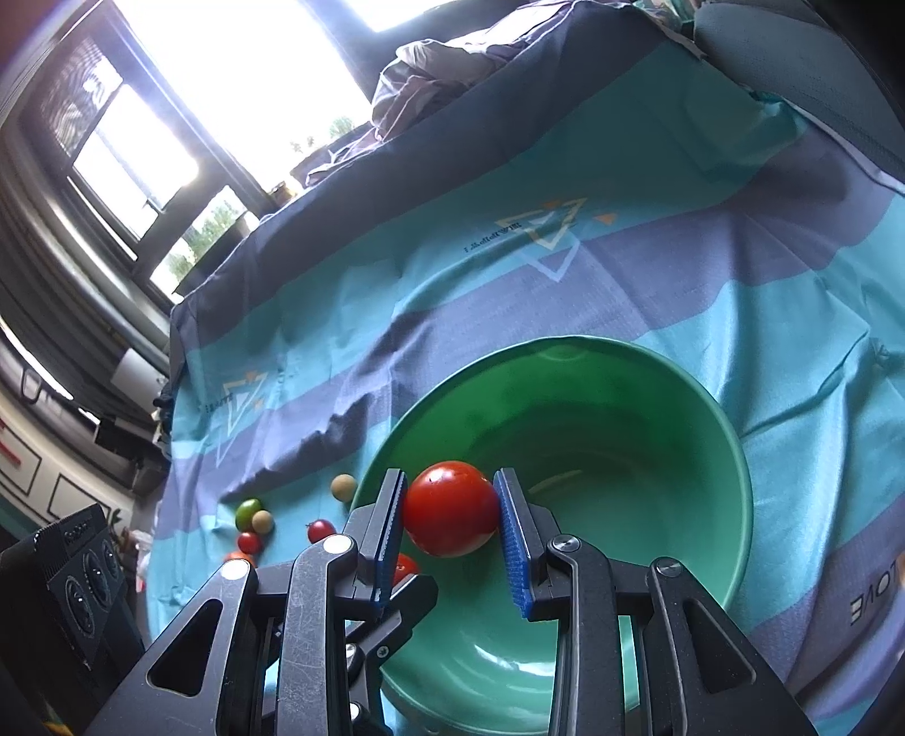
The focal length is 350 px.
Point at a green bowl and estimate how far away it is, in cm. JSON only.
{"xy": [611, 438], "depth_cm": 20.5}
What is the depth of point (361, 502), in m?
0.198
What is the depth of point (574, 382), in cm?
20.7
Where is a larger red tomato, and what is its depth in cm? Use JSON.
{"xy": [451, 509], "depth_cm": 9.7}
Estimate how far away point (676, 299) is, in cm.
25.7
